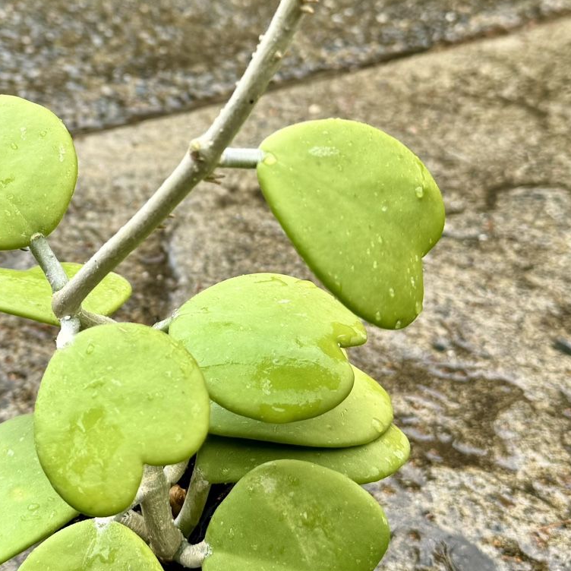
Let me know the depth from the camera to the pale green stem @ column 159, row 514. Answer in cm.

Roughly 48.3 centimeters.

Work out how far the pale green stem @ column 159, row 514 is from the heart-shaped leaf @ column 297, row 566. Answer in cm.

Roughly 5.5 centimeters.

